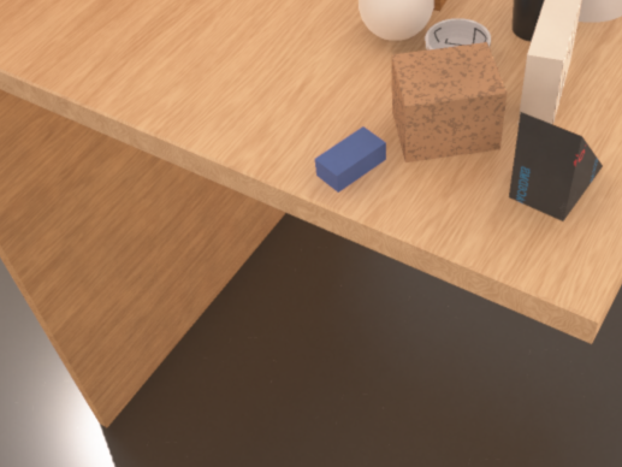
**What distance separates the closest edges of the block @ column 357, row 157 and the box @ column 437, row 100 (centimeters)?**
1.4

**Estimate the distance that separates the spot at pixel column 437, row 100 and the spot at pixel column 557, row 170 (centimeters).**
10.3

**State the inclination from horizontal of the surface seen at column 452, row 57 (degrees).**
0

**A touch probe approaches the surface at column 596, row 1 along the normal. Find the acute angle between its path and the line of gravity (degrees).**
90

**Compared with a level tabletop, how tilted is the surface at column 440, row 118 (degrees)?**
90

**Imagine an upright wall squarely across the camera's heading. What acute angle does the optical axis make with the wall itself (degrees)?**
40

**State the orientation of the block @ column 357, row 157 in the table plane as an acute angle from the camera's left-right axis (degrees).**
40

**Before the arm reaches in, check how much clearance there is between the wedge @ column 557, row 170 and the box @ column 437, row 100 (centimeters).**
3.0

